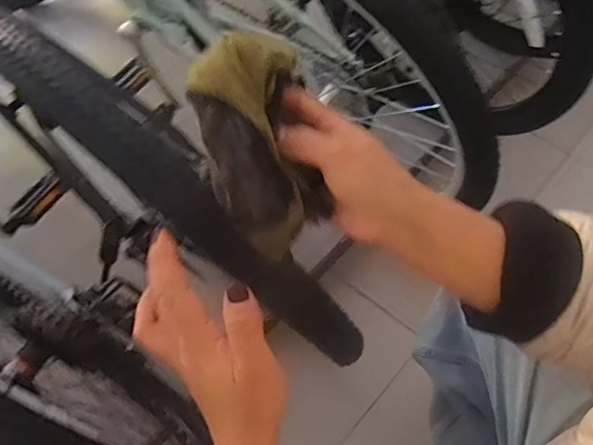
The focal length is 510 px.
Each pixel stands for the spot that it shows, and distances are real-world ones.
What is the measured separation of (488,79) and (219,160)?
76.4cm

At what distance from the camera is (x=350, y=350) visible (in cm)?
59.9

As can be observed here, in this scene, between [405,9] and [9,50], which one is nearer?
[9,50]

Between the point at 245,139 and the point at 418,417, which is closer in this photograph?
the point at 245,139

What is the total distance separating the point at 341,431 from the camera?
87.0 centimetres

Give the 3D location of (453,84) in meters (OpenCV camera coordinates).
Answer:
(0.188, -0.162, 0.586)

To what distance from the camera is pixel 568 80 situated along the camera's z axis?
82.9 cm

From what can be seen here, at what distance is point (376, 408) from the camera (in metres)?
0.875

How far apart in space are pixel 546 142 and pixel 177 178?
101.7 cm

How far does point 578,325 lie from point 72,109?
17.36 inches

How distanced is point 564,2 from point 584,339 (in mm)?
585

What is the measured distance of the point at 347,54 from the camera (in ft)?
2.708

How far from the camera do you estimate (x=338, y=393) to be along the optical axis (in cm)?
88.7

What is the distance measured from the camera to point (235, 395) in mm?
315

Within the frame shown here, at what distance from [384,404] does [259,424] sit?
61.9 centimetres

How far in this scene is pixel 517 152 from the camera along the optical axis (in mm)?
1226

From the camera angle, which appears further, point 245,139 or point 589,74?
point 589,74

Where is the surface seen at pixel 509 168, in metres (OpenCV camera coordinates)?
(0.557, -0.140, 1.259)

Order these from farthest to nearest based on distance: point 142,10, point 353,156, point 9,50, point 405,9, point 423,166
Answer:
point 142,10
point 423,166
point 405,9
point 9,50
point 353,156

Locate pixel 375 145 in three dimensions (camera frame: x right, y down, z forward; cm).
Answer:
(5.7, -5.3, 35.4)

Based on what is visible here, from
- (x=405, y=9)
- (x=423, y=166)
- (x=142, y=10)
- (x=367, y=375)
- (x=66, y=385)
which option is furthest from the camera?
(x=142, y=10)

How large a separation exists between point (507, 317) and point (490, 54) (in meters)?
0.626

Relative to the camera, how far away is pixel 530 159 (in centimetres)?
121.1
